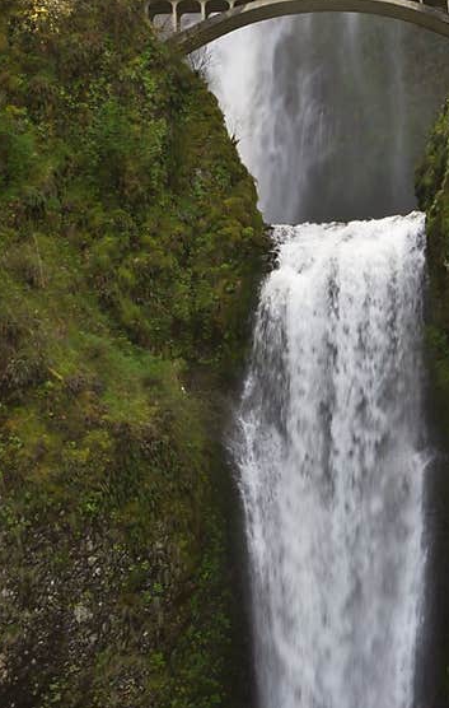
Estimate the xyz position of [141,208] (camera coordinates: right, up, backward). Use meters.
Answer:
(-1.50, 2.67, -18.14)

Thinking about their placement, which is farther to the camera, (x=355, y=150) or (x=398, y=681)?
(x=355, y=150)

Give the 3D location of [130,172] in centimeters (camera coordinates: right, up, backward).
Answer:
(-170, 329, -1795)

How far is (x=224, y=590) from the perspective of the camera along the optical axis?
15.8 metres

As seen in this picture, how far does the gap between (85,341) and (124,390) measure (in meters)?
1.04

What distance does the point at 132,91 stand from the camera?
19.0 metres

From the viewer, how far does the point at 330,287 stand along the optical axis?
18.5 meters

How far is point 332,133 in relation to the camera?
33.9 m

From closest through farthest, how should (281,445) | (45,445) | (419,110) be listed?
1. (45,445)
2. (281,445)
3. (419,110)

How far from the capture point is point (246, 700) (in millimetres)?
15445

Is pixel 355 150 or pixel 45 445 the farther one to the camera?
pixel 355 150

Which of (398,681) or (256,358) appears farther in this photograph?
(256,358)

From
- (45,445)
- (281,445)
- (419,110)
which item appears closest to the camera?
(45,445)

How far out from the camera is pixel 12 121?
16.9 meters

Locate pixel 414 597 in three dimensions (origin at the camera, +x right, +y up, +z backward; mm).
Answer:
(2916, -3668, -15800)

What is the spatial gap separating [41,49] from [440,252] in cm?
819

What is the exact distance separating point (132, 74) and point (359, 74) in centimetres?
1690

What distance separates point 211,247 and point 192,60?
1534 cm

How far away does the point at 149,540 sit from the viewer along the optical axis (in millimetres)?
14556

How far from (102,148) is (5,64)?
2.22m

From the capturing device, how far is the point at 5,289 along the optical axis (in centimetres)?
1501

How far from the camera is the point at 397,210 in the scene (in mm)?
32233

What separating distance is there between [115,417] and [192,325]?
345cm
